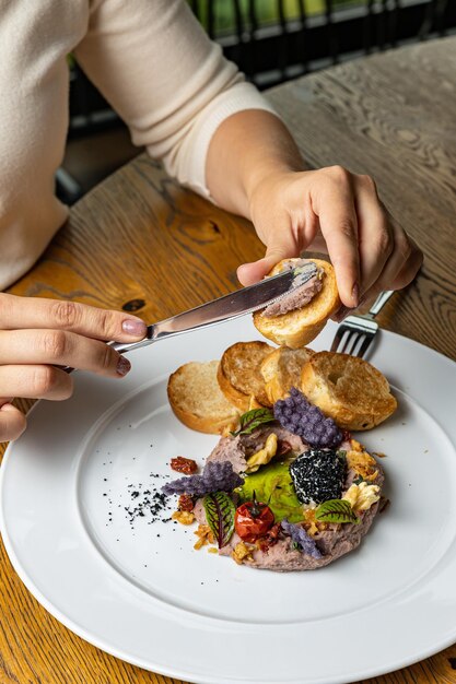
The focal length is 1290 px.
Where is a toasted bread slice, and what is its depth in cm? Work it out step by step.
Pixel: (348, 390)
Edges: (305, 365), (390, 414)
Size in pixels = √((390 - 305)² + (414 - 365)²) = 98 px
Physical size ≈ 6.0 cm
Distance from the camera = focal length × physical size / size in pixels = 1290 × 6.0 / 98 = 79.0 cm
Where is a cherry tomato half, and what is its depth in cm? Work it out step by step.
Pixel: (253, 520)
Edges: (238, 534), (267, 506)
Size in pixels = √((267 - 238)² + (534 - 506)²) = 40 px
Physical size ≈ 2.2 cm
Distance from the camera = focal length × physical size / size in pixels = 1290 × 2.2 / 40 = 71.0 cm
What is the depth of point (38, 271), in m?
0.935
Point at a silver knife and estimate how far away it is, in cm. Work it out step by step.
Pixel: (223, 307)
Edges: (116, 349), (315, 270)
Size in pixels = √((315 - 116)² + (349 - 270)²) = 214 px
Physical size ≈ 12.5 cm
Distance from the camera = focal length × physical size / size in pixels = 1290 × 12.5 / 214 = 75.4 cm
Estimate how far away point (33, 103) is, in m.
0.894
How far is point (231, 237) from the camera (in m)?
0.966
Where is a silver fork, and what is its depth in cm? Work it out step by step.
Pixel: (360, 329)
Edges: (340, 352), (393, 290)
Size in pixels = √((393 - 340)² + (352 - 290)²) = 82 px
Physical size ≈ 5.3 cm
Distance from the camera = focal length × physical size / size in pixels = 1290 × 5.3 / 82 = 83.4 cm
